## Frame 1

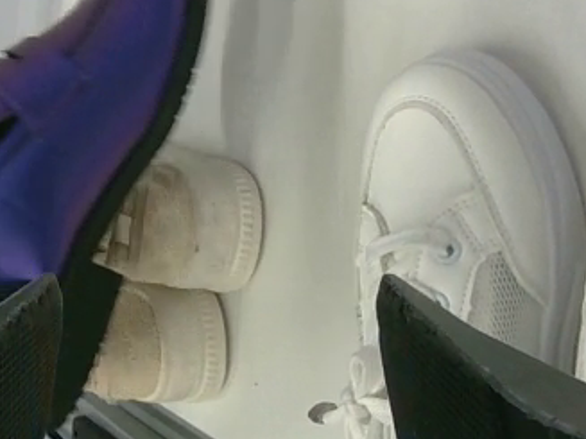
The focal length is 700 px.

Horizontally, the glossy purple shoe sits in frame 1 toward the left.
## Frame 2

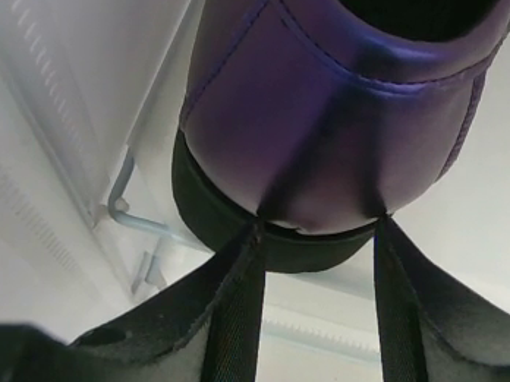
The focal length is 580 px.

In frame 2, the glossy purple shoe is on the right.
